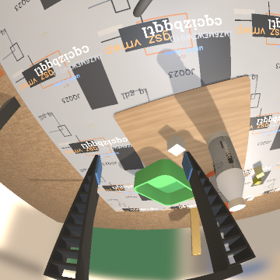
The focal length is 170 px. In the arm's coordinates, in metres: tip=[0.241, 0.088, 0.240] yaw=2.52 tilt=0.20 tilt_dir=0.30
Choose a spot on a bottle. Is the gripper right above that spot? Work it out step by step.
Bottle: at (227, 169)
Where the gripper would land: (147, 80)
Gap right in the image ≈ 0.152 m
Gap up in the image ≈ -0.105 m
Image right, in the arm's axes = (cos(yaw), sin(yaw)) = (cos(2.52), sin(2.52)) = (-0.813, 0.582)
Image up, in the arm's axes = (-sin(yaw), cos(yaw)) = (-0.582, -0.813)
Move = gap right * image right + gap up * image up = 0.152 * (-0.813, 0.582) + (-0.105) * (-0.582, -0.813) = (-0.062, 0.174) m
Target = tip + move = (0.241, 0.088) + (-0.062, 0.174) = (0.179, 0.262) m
Distance to move = sqrt((-0.062)^2 + 0.174^2) = 0.185 m
Lined up (within 0.02 m)? 0.185 >= 0.02, so no
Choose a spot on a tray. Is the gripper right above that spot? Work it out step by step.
Tray: at (163, 185)
Where the gripper would land: (147, 80)
Gap right in the image ≈ 0.064 m
Gap up in the image ≈ -0.332 m
Image right, in the arm's axes = (cos(yaw), sin(yaw)) = (cos(2.52), sin(2.52)) = (-0.813, 0.582)
Image up, in the arm's axes = (-sin(yaw), cos(yaw)) = (-0.582, -0.813)
Move = gap right * image right + gap up * image up = 0.064 * (-0.813, 0.582) + (-0.332) * (-0.582, -0.813) = (0.141, 0.307) m
Target = tip + move = (0.241, 0.088) + (0.141, 0.307) = (0.382, 0.395) m
Distance to move = sqrt(0.141^2 + 0.307^2) = 0.338 m
Lined up (within 0.02 m)? 0.338 >= 0.02, so no
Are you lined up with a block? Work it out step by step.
Block: at (176, 144)
Where the gripper would land: (147, 80)
Gap right in the image ≈ 0.063 m
Gap up in the image ≈ -0.121 m
Image right, in the arm's axes = (cos(yaw), sin(yaw)) = (cos(2.52), sin(2.52)) = (-0.813, 0.582)
Image up, in the arm's axes = (-sin(yaw), cos(yaw)) = (-0.582, -0.813)
Move = gap right * image right + gap up * image up = 0.063 * (-0.813, 0.582) + (-0.121) * (-0.582, -0.813) = (0.019, 0.135) m
Target = tip + move = (0.241, 0.088) + (0.019, 0.135) = (0.260, 0.223) m
Distance to move = sqrt(0.019^2 + 0.135^2) = 0.136 m
Lined up (within 0.02 m)? 0.136 >= 0.02, so no
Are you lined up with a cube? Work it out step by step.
Cube: at (258, 172)
Where the gripper would land: (147, 80)
Gap right in the image ≈ 0.352 m
Gap up in the image ≈ -0.235 m
Image right, in the arm's axes = (cos(yaw), sin(yaw)) = (cos(2.52), sin(2.52)) = (-0.813, 0.582)
Image up, in the arm's axes = (-sin(yaw), cos(yaw)) = (-0.582, -0.813)
Move = gap right * image right + gap up * image up = 0.352 * (-0.813, 0.582) + (-0.235) * (-0.582, -0.813) = (-0.149, 0.396) m
Target = tip + move = (0.241, 0.088) + (-0.149, 0.396) = (0.092, 0.484) m
Distance to move = sqrt((-0.149)^2 + 0.396^2) = 0.423 m
Lined up (within 0.02 m)? 0.423 >= 0.02, so no
